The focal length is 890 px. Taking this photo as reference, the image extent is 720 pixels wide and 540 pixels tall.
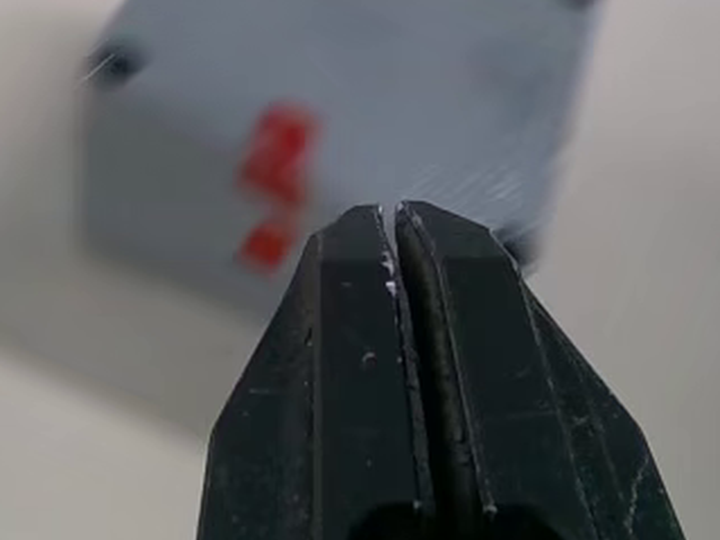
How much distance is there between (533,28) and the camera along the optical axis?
6.02 inches

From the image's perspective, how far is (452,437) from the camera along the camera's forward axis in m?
0.065

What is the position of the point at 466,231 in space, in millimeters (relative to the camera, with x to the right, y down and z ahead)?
(10, -4, 82)

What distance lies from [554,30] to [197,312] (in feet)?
0.268

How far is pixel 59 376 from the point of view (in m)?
0.152

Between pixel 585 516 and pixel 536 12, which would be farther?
pixel 536 12

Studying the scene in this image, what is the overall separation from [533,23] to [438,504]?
0.110 meters

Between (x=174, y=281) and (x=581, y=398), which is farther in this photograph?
(x=174, y=281)

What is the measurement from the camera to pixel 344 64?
5.65 inches

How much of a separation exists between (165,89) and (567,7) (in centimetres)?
7.5

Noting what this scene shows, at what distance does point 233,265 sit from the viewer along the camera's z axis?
0.156 m

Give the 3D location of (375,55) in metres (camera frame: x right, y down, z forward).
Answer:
(0.003, -0.035, 0.145)

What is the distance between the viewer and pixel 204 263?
0.515 feet

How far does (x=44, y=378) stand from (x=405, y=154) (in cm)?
7.2

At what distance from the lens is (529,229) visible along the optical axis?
0.134m

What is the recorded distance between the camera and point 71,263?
0.161 m

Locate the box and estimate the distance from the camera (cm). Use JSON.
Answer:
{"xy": [341, 86], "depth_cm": 14.1}

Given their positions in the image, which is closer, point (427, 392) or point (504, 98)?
point (427, 392)
